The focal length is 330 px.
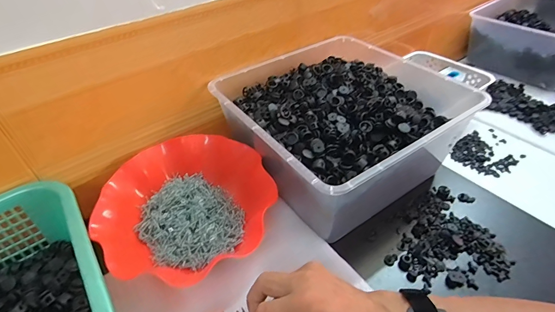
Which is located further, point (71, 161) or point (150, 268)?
point (71, 161)

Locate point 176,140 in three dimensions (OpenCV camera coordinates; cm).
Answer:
(-15.4, -2.4, 49.9)

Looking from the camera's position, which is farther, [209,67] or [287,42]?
[287,42]

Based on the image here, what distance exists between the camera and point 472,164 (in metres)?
0.703

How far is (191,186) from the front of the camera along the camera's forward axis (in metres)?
0.475

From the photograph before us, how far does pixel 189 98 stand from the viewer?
511 millimetres

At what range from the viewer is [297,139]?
1.389 ft

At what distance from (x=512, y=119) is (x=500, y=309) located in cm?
66.9

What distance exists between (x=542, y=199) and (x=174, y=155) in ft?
2.267

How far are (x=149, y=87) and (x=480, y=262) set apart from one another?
505 millimetres

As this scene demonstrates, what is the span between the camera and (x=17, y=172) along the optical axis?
1.365 feet

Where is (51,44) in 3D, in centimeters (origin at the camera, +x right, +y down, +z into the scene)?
(-26.2, -12.9, 37.8)

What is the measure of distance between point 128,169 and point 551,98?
3.368 ft

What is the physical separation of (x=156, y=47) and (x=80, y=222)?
24.3 cm

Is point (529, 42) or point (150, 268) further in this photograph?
point (529, 42)

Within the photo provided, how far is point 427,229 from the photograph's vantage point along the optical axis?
0.453 metres

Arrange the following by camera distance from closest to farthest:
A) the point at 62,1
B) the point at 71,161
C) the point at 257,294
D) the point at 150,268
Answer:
1. the point at 257,294
2. the point at 150,268
3. the point at 71,161
4. the point at 62,1

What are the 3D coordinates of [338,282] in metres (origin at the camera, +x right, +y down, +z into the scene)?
(0.060, 0.125, 0.322)

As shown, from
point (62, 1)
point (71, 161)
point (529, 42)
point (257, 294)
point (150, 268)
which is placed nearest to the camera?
point (257, 294)

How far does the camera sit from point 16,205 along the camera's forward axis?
0.419 m

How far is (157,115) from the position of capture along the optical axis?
502 mm

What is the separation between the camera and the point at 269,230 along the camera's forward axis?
46.0cm

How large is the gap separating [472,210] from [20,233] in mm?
634
